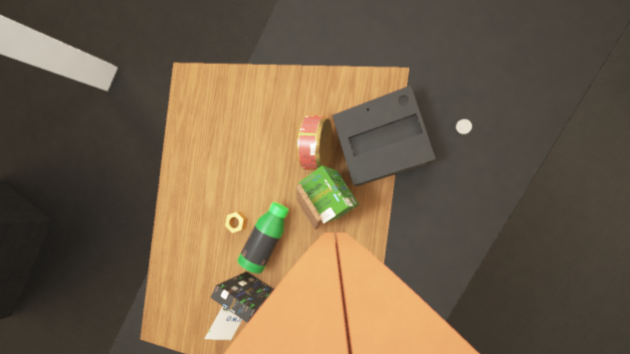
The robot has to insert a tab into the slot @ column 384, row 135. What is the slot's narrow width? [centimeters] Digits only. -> 3
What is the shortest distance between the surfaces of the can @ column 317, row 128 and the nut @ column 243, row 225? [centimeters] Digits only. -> 15
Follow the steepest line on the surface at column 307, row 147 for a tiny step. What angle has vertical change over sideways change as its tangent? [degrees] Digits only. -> 18
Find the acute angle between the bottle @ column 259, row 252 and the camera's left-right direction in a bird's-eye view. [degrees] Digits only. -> 61
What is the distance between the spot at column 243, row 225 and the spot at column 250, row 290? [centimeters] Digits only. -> 11
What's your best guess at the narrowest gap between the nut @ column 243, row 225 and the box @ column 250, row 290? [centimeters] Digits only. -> 7
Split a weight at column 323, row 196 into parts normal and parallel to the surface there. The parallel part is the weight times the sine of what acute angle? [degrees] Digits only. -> 0
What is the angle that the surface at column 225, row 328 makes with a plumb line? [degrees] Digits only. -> 36
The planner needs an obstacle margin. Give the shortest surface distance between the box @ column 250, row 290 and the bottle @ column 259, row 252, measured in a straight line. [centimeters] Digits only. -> 2
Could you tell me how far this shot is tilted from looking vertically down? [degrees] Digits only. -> 17
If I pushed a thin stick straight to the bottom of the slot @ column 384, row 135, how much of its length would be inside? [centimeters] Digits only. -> 1
